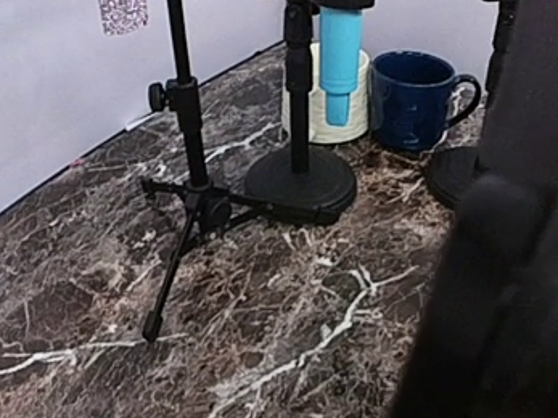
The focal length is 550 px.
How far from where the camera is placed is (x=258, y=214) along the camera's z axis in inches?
19.34

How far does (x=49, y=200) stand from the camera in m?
0.559

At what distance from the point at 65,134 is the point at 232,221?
0.267m

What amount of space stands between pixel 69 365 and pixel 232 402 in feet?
0.437

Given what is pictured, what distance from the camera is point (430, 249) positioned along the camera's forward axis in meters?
0.468

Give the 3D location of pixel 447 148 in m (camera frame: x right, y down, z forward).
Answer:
(0.187, -0.069, 0.594)

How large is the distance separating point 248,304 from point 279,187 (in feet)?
0.440

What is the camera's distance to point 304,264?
0.462 m

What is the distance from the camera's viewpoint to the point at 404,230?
488 mm

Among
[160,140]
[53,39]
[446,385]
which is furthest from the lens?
[160,140]

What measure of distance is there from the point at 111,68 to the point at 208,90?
0.141m

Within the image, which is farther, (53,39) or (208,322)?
(53,39)

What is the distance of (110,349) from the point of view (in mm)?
401

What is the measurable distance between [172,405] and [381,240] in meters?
0.231

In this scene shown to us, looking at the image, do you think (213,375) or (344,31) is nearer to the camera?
(213,375)

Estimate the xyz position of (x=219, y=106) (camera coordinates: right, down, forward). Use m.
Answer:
(-0.076, -0.129, 0.690)

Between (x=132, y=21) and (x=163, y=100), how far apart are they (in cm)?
7.3

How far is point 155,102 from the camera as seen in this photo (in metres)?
0.391

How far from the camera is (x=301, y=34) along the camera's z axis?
17.02 inches

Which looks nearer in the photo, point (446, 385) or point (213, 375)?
point (446, 385)

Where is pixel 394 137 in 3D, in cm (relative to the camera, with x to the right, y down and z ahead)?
(12.4, -7.8, 58.5)

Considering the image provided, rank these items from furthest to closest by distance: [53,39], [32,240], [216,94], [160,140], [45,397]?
1. [216,94]
2. [160,140]
3. [53,39]
4. [32,240]
5. [45,397]

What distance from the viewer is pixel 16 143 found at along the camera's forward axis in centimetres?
56.4
